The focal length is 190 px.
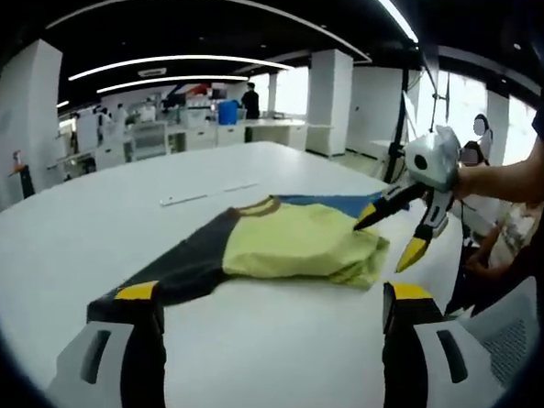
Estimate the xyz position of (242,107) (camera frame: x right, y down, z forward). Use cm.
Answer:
(-73.8, -242.0, 445.2)

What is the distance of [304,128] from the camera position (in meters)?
3.226

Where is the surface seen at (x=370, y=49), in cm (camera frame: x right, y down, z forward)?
(228.1, -360.1, 301.0)

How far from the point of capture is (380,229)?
1.307 feet

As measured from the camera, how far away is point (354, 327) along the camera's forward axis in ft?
0.642

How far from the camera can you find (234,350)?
170 mm

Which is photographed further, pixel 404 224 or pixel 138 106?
pixel 138 106

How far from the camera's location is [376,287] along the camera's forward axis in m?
0.253

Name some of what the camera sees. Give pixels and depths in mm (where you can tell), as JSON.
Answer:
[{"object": "blue sleeve", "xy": [336, 204]}, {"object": "dark grey sleeve", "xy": [183, 267], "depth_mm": 272}, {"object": "white table", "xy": [81, 226]}]

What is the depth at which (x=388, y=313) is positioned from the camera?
7.7 centimetres

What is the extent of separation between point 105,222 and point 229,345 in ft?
1.374

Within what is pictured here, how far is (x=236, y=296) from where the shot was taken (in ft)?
0.790

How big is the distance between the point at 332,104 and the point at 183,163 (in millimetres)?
4099

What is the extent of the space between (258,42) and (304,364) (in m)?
5.306

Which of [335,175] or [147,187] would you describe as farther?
[335,175]

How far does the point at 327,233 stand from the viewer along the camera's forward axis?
1.173 feet

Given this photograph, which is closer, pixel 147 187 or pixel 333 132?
pixel 147 187

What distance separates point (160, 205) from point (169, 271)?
24.9 cm
